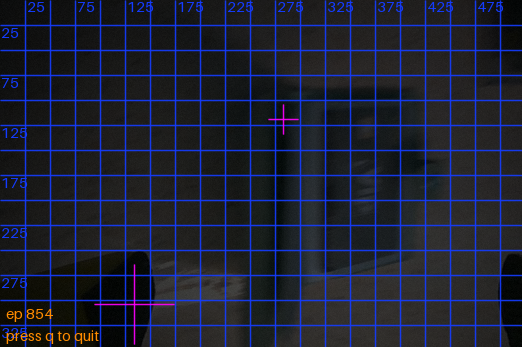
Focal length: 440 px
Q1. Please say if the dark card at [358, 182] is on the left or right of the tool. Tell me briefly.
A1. Right, that's it.

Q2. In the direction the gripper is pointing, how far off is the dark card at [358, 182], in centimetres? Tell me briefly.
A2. 12.6 cm in the pointing direction.

